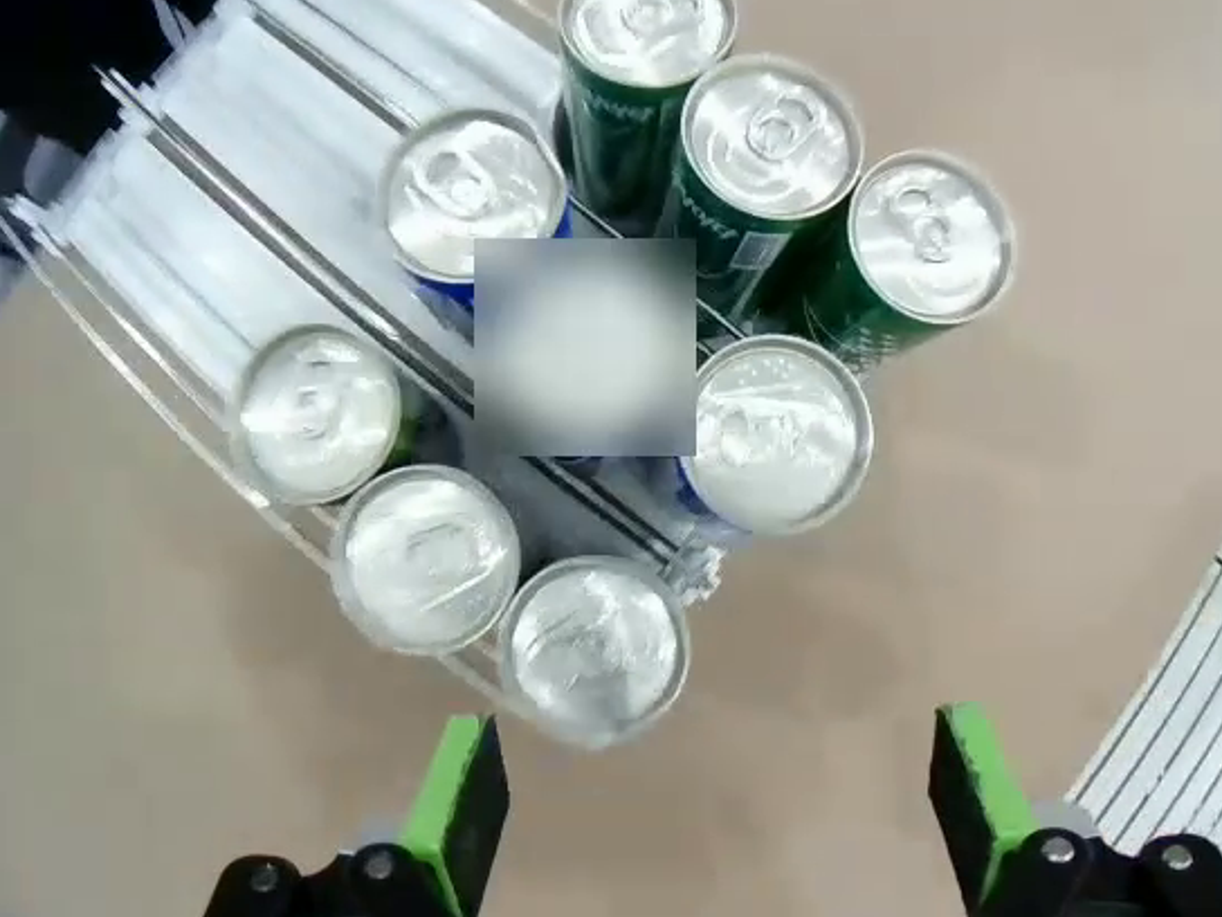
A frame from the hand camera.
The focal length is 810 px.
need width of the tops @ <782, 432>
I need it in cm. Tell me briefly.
4.7 centimeters

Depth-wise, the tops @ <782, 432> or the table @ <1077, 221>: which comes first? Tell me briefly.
The tops is nearer the lens.

